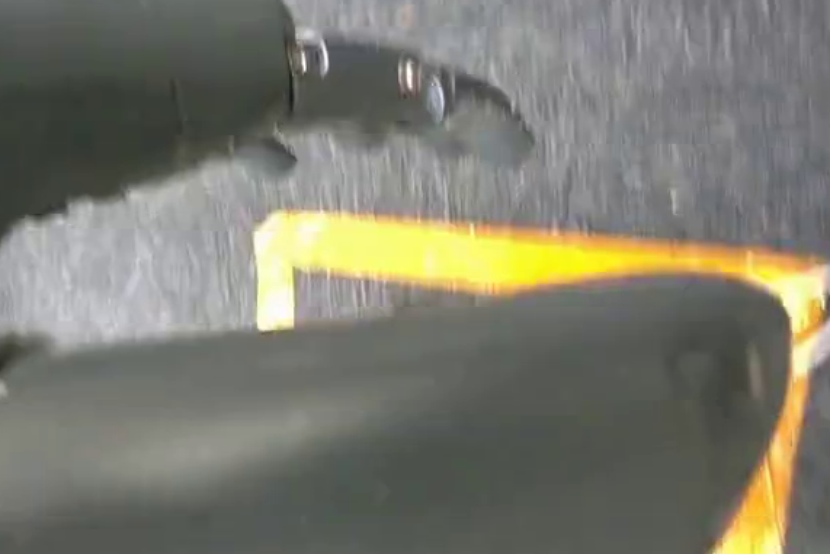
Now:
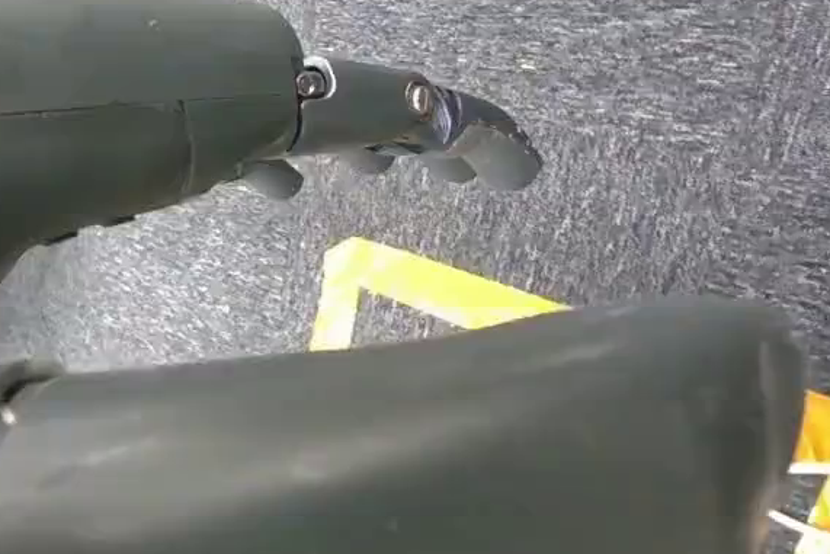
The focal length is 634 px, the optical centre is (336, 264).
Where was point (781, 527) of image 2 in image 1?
hidden
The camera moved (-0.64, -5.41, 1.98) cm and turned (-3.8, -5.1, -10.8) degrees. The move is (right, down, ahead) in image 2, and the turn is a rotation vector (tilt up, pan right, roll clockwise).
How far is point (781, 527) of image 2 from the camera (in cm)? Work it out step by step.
In image 1: hidden, so can't triangulate
Depth by eye ≈ 49.1 cm
